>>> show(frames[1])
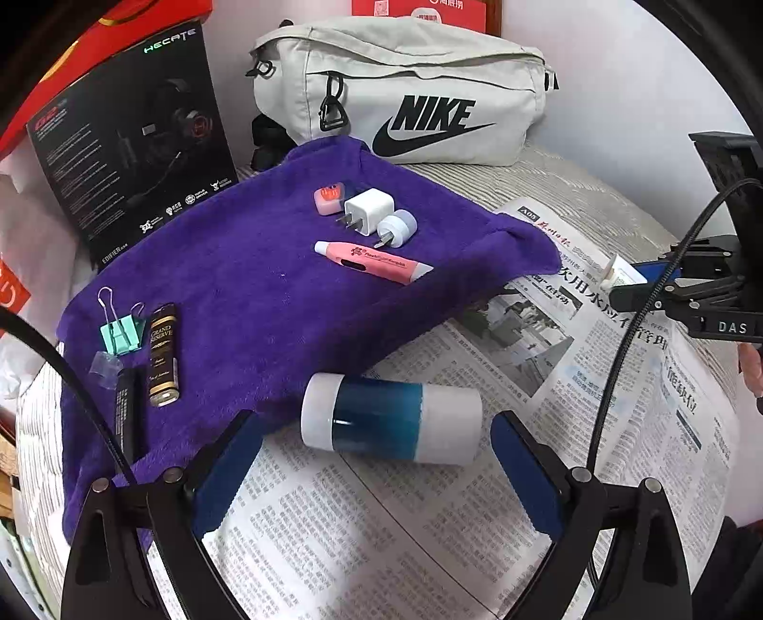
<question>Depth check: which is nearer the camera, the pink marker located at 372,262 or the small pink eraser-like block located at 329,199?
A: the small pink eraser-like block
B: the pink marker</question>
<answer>B</answer>
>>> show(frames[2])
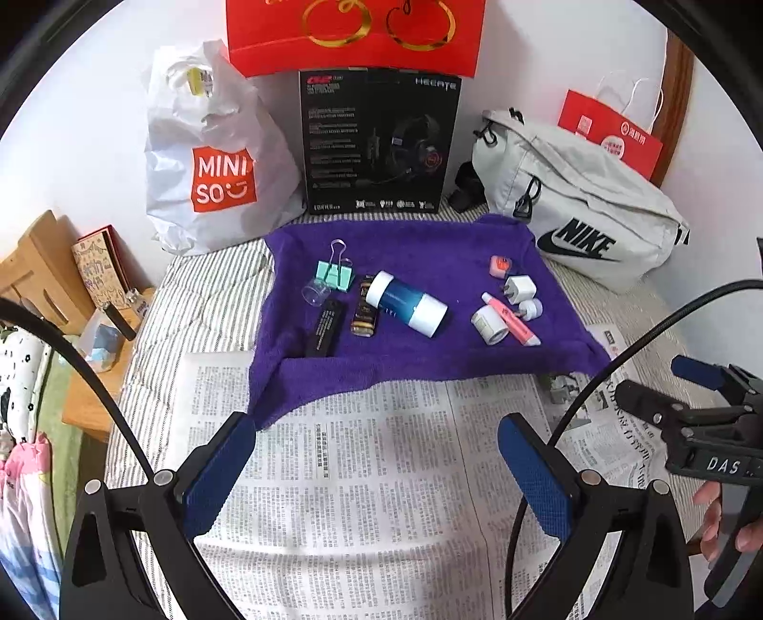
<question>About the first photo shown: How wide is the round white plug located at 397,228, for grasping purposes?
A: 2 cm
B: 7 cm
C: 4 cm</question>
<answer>A</answer>
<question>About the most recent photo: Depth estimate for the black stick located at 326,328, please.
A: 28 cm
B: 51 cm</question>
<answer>A</answer>
